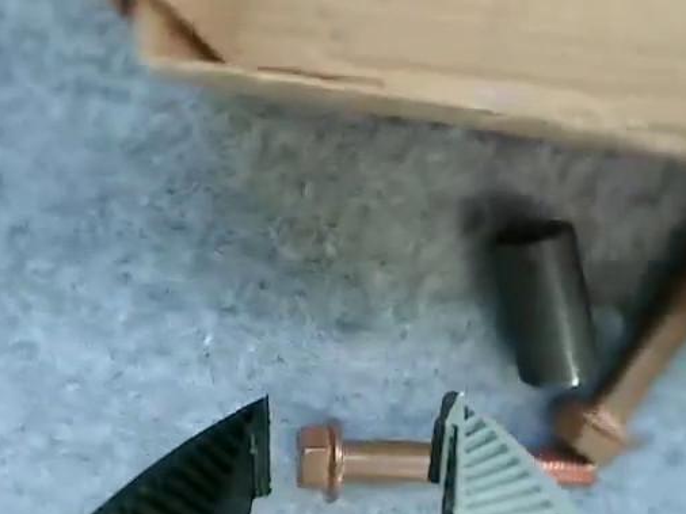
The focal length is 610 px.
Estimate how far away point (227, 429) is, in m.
0.113
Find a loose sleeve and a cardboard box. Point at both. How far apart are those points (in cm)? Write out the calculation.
Loose sleeve: pixel (540, 305), depth ≈ 12.7 cm
Cardboard box: pixel (476, 54), depth ≈ 11.7 cm
Gap across the image ≈ 5.0 cm
Depth gap = 12.7 − 11.7 = 1.0 cm
Distance = √(gap across the image² + depth gap²) = √(5.0² + 1.0²) = 5.1 cm
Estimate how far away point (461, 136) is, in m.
0.125
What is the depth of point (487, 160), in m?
0.126
